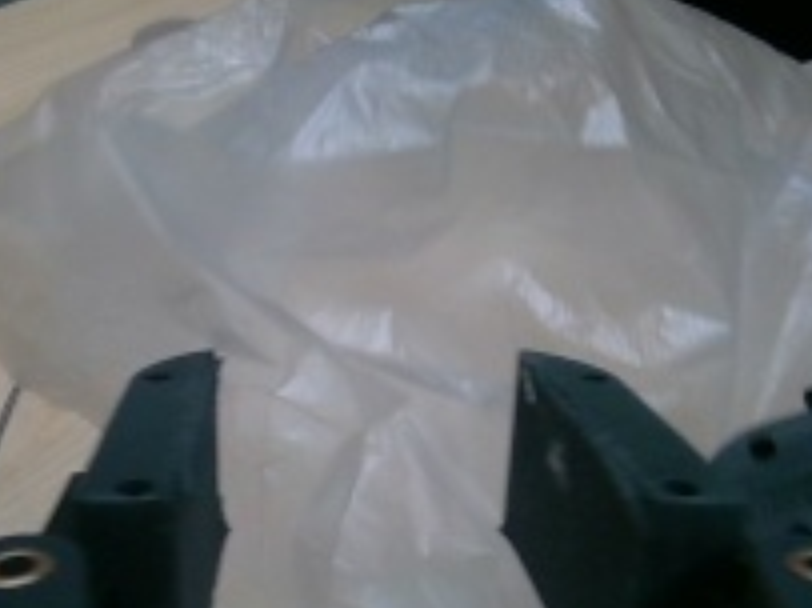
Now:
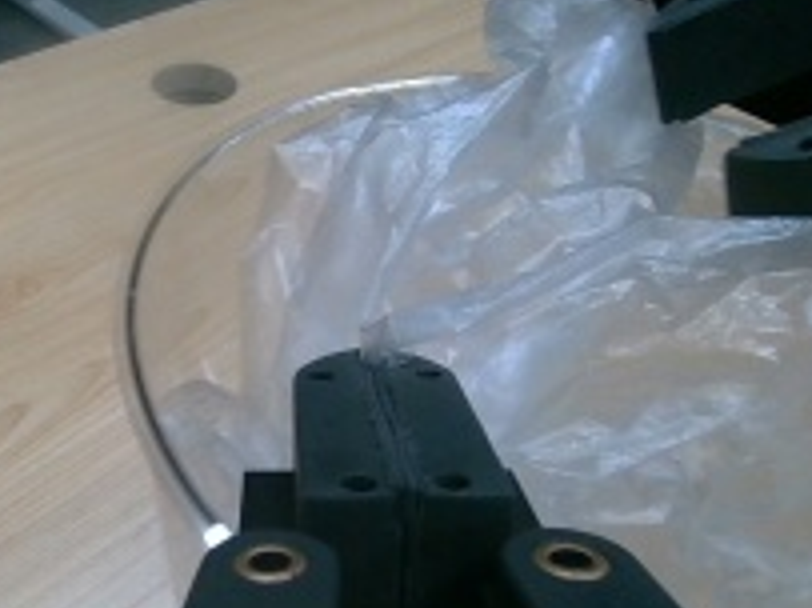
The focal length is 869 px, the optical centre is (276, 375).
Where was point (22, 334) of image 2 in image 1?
out of view
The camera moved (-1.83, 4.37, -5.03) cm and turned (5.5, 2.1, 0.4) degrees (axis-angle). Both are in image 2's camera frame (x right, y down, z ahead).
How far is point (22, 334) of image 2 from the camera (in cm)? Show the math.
In image 1: out of view, so can't triangulate
Estimated depth ≈ 35.8 cm
